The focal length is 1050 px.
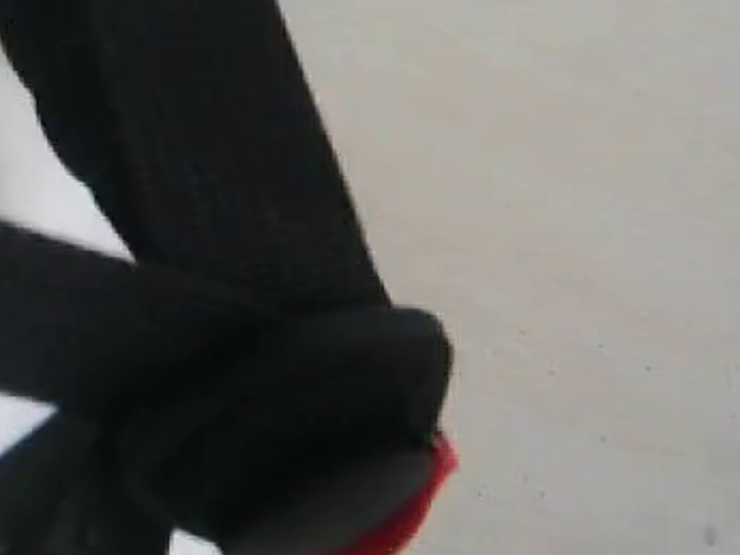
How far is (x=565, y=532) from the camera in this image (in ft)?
0.915

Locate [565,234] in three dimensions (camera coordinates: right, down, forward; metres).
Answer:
(0.059, -0.013, 0.318)

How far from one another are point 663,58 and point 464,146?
7.5 centimetres

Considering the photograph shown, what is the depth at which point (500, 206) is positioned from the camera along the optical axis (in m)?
0.325

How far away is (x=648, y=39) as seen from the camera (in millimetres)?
347

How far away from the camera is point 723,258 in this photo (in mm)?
306

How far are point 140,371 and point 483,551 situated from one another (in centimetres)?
20.5

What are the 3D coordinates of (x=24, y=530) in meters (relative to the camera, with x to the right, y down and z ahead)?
(-0.026, 0.019, 0.087)

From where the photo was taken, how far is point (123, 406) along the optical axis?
3.68 inches

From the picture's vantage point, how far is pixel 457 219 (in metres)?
0.325

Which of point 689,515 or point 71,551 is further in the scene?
point 689,515

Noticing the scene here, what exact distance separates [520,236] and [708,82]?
0.085 m

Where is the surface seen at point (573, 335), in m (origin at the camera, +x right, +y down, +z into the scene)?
(0.058, 0.017, 0.303)

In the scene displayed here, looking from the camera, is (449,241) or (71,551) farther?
(449,241)

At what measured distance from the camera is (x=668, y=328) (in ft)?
0.981

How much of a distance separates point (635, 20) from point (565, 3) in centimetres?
2.6

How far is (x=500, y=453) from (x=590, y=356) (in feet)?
0.123

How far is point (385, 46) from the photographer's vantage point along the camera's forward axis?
0.361 m

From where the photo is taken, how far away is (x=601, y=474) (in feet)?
0.932

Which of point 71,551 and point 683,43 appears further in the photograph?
point 683,43

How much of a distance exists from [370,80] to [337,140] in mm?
26
